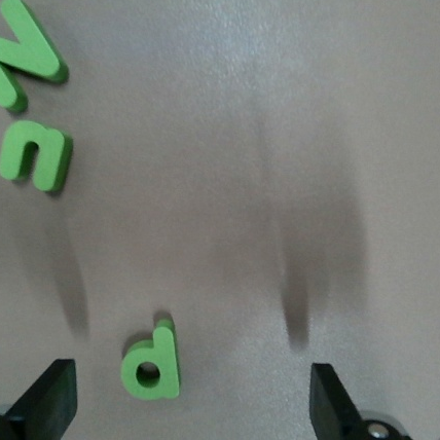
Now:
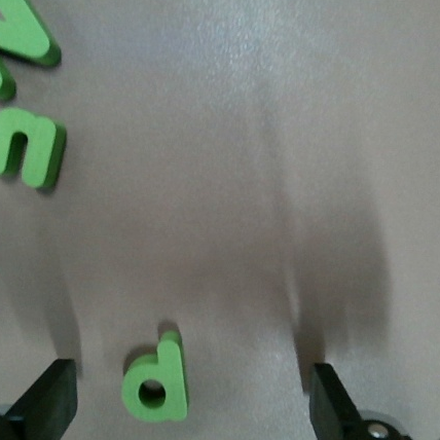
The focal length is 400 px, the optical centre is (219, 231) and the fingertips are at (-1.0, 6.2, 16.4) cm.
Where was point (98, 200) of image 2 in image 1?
[100, 203]
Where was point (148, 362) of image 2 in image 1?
[145, 346]
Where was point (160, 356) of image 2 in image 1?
[156, 341]
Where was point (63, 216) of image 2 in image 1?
[69, 216]
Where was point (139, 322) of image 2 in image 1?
[137, 311]
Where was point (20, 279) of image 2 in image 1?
[30, 272]
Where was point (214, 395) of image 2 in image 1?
[203, 376]
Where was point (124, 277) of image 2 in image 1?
[124, 270]
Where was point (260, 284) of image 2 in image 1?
[245, 277]
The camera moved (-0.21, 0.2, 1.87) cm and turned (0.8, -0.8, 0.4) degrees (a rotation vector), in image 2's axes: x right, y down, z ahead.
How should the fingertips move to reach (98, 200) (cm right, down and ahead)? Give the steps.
Same point in image 1: (100, 203)
Lens distortion: small, but the shift is too small to rely on once the turn is undone
Estimated depth ≈ 14.5 cm
Right of the camera = (x - centre x) · depth / focal length = (98 - 219) · 14.5 / 400 = -4.4 cm
Down from the camera = (y - centre y) · depth / focal length = (200 - 231) · 14.5 / 400 = -1.1 cm
Offset = (right, down, depth) - fingertips = (-4.4, -1.1, 14.5) - (-1.0, 6.2, 16.4) = (-3.4, -7.3, -1.9) cm
Between the fingers? no
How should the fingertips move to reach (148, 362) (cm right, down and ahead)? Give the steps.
Same point in image 1: (145, 346)
Lens distortion: small
Corrected for the turn = (145, 346) rotated by (-0.8, 0.8, -0.4) degrees = (151, 352)
Shift in y = 352 - 362 = -10 px
Pixels from centre = 352 - 231 = 121 px
Depth = (focal length · move down - pixels from centre · move ahead) / shift = (400 · 0.2 - 121 · 1.87) / (-10) = (80 - 226.27) / (-10) = -146.27 / (-10) = 14.6 cm
Right of the camera = (x - centre x) · depth / focal length = (148 - 219) · 14.6 / 400 = -2.6 cm
Down from the camera = (y - centre y) · depth / focal length = (362 - 231) · 14.6 / 400 = 4.8 cm
Offset = (right, down, depth) - fingertips = (-2.6, 4.8, 14.6) - (-1.0, 6.2, 16.4) = (-1.6, -1.4, -1.8) cm
Between the fingers? maybe
